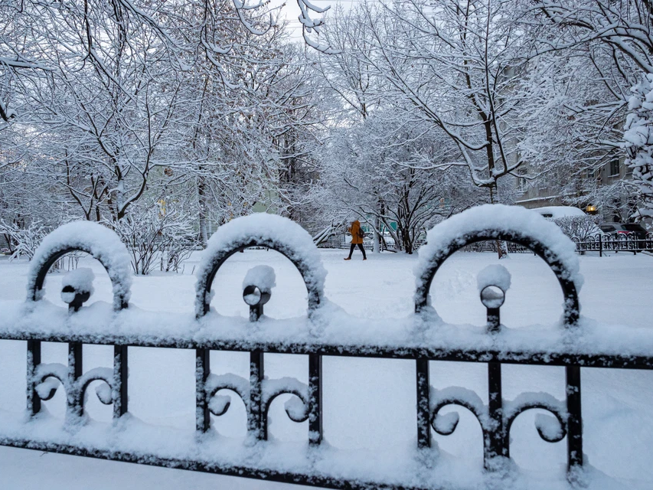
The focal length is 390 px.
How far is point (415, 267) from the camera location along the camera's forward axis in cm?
107

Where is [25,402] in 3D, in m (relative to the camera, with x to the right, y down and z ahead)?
(-1.63, 0.85, 2.12)

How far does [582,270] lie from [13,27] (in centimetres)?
1191

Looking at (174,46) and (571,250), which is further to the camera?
(174,46)

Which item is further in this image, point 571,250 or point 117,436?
point 117,436

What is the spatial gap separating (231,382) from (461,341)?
0.67m

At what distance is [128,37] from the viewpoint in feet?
14.0

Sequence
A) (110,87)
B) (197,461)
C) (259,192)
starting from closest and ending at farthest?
(197,461) < (110,87) < (259,192)

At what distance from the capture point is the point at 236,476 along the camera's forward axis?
116 cm

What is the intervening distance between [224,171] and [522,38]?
8.53 m

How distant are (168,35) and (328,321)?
4.67 meters

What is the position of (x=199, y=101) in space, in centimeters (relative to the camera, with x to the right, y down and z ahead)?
(-319, -361, 980)

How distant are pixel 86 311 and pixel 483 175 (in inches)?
724

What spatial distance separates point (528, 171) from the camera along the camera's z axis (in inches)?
1047

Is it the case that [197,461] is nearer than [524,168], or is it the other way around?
[197,461]

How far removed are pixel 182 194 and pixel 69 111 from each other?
6.55 m

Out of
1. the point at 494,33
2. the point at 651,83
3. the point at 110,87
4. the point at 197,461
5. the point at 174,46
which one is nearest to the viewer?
the point at 197,461

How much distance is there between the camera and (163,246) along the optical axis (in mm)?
8815

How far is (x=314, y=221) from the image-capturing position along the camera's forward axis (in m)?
25.6

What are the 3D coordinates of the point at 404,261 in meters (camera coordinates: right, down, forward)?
(2.51, 0.53, 12.42)

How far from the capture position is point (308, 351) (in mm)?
1092

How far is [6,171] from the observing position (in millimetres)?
14619

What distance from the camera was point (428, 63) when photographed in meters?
10.8
